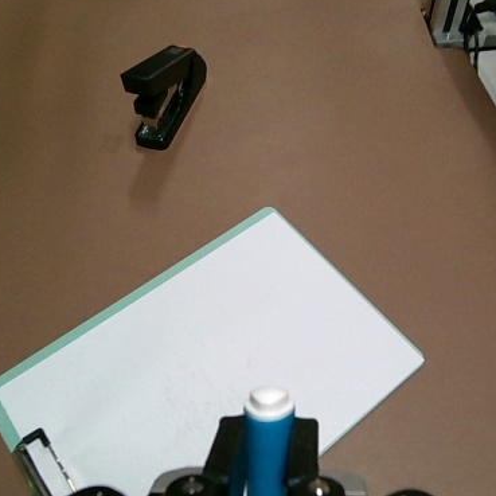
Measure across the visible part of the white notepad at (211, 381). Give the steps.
Physical span ≈ 28.1 cm
Endpoints: (69, 472), (355, 290)
Span in the image = √((355 − 69)² + (472 − 290)²) = 339 px
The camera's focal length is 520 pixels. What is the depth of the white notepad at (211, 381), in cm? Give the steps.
Distance = focal length × physical span ÷ span in the image = 520 × 28.1 ÷ 339 = 43.1 cm
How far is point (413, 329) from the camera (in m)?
0.472
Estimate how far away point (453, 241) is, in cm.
52.6
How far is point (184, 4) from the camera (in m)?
0.730
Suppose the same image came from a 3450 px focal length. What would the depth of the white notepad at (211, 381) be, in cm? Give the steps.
Distance = focal length × physical span ÷ span in the image = 3450 × 28.1 ÷ 339 = 286.0 cm
